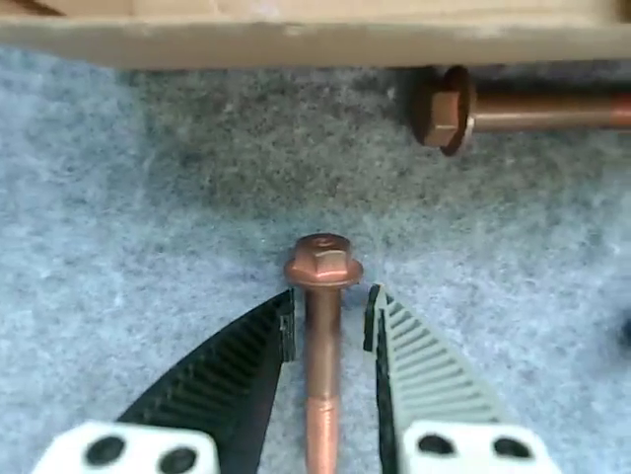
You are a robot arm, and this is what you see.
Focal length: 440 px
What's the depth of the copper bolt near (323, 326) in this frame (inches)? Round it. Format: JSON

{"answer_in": 5}

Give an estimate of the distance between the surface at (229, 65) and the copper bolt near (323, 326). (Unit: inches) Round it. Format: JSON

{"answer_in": 3}

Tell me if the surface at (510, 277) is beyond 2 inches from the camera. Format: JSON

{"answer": true}

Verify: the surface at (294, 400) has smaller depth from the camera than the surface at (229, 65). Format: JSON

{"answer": false}

